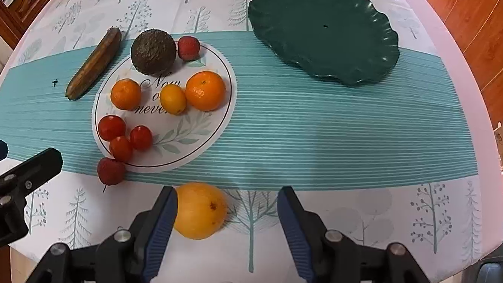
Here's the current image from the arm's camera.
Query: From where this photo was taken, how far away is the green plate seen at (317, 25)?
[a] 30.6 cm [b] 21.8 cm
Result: a
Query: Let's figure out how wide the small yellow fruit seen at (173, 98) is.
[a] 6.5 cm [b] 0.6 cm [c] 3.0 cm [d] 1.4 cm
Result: c
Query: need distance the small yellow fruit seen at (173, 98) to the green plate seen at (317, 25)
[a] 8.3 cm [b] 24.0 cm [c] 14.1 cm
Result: b
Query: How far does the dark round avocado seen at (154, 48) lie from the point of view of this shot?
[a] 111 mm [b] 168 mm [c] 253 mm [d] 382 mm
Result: c
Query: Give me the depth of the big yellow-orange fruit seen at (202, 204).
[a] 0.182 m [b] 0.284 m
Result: a
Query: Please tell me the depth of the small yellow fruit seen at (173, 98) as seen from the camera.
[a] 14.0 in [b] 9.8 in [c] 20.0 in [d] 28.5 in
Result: b
